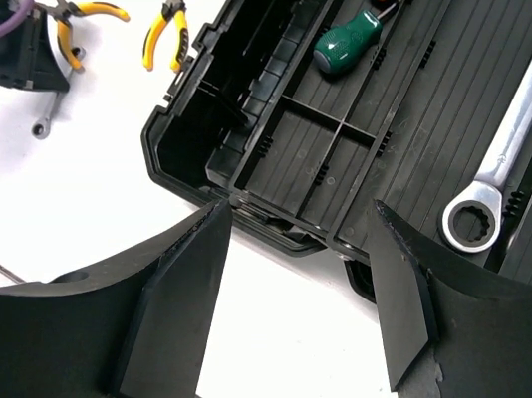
> If a rail moved the gripper sideways until it reached the small silver wrench at x=481, y=196, would it carry the gripper left or right in the camera image?
right
> Say the small silver wrench at x=481, y=196 is blown rightward. Does it drift toward the middle or the edge of the image?
the edge
